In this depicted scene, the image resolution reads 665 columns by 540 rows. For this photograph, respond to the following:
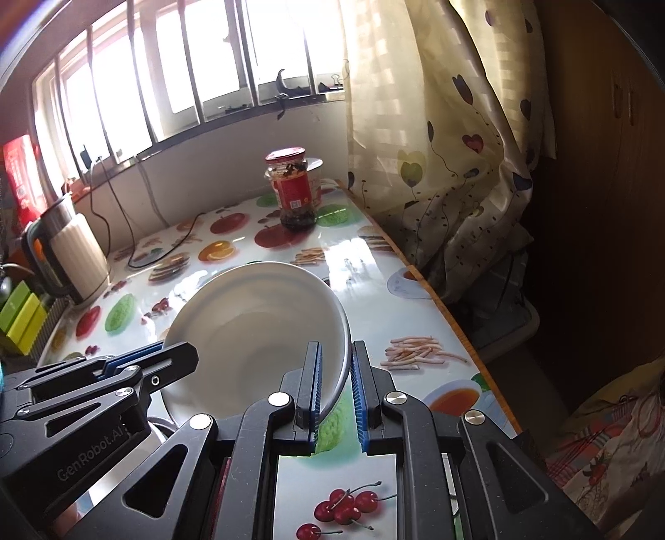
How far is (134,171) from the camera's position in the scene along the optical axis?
0.478 m

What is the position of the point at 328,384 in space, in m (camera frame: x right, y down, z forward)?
(-0.002, 0.048, 0.113)

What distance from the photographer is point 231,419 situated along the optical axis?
7.1cm

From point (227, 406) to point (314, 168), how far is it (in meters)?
0.428

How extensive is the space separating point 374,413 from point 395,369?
0.535 feet

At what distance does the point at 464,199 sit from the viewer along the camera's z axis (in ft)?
1.544

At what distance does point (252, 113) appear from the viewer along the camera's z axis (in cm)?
49.2

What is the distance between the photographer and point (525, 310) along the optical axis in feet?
1.958

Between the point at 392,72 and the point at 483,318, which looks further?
the point at 483,318

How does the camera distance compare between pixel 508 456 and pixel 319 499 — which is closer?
pixel 508 456

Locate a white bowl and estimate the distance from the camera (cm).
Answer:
[254,328], 15.8 cm

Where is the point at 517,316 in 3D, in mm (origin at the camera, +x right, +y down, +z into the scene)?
(532, 97, 590)

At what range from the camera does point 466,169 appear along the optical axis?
1.457ft

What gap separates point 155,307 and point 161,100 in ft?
1.879

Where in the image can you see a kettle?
(71,254)

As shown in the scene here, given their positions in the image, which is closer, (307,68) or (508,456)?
(508,456)

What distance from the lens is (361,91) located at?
0.416m

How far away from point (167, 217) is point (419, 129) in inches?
25.67

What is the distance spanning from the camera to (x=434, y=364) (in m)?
0.220
